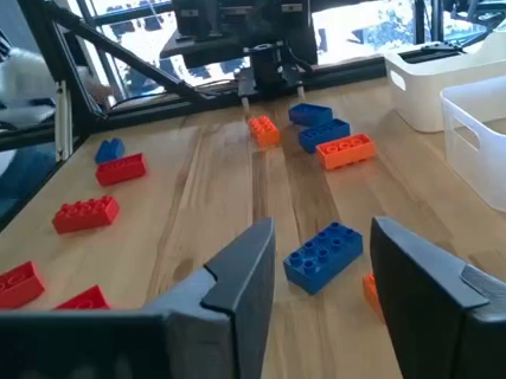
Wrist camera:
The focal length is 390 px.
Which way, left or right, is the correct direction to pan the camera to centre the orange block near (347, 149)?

right

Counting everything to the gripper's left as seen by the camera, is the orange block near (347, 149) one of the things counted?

no

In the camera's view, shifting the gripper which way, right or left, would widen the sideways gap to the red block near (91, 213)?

right

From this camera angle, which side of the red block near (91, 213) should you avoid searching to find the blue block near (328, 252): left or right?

left

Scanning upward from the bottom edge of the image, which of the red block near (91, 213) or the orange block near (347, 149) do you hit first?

the red block

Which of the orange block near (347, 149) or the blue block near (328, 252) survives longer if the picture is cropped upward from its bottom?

the orange block

